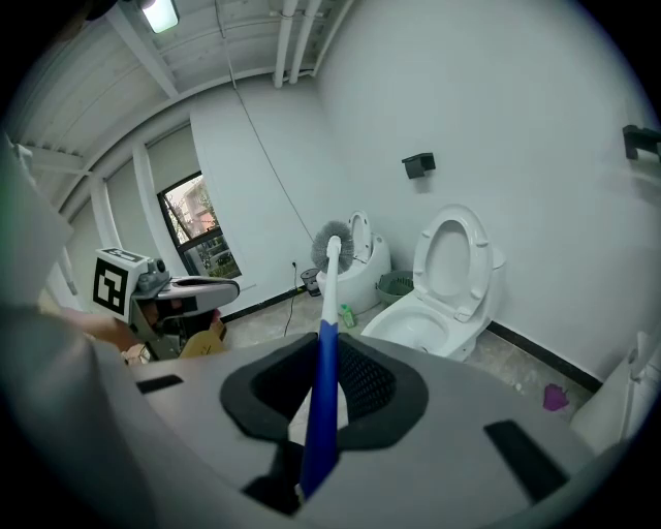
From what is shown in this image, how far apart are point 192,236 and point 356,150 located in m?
2.267

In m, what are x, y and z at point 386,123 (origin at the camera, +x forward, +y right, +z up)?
(0.902, 0.416, 1.008)

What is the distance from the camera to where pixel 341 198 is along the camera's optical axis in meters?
1.836

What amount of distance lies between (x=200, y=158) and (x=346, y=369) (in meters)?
2.197

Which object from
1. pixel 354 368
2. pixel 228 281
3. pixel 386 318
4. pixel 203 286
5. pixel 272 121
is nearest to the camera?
pixel 354 368

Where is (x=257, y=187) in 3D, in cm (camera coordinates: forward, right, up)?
(153.2, -79.7, 78.9)

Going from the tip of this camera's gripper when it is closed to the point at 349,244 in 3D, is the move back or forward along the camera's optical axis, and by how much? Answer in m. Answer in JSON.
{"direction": "forward", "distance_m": 0.185}

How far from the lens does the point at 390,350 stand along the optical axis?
0.249 ft

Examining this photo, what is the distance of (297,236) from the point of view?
1792mm

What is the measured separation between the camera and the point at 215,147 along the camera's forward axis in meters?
1.269

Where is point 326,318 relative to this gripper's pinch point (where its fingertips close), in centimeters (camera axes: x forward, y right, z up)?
(1.5, 0.4, 0.5)

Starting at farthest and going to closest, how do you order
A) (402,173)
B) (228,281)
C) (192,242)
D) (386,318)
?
(192,242) > (402,173) > (386,318) > (228,281)

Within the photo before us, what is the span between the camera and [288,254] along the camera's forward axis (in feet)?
5.915

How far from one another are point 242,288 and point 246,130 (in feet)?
6.038

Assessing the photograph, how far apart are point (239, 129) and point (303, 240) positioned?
1.511m

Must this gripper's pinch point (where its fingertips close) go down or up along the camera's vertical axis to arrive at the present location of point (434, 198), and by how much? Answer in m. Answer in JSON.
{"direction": "up", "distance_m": 0.448}

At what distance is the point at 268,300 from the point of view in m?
1.818

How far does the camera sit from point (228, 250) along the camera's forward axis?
184.7 cm

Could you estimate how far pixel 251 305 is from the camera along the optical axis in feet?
5.833

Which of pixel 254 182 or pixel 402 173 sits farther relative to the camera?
pixel 254 182

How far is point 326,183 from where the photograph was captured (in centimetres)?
174.6

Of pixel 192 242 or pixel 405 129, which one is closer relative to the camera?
pixel 405 129

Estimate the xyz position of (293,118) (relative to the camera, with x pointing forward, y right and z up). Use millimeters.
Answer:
(1442, -432, 1664)

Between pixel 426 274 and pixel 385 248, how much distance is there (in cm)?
57.7

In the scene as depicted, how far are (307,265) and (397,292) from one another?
108.7 centimetres

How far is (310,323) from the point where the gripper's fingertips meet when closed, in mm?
1394

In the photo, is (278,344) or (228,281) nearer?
(278,344)
